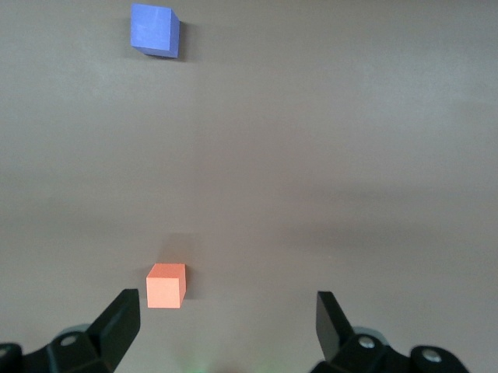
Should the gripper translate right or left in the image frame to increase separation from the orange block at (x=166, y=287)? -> right
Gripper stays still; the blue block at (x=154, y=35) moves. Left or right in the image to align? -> right
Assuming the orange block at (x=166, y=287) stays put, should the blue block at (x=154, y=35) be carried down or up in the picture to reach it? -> down
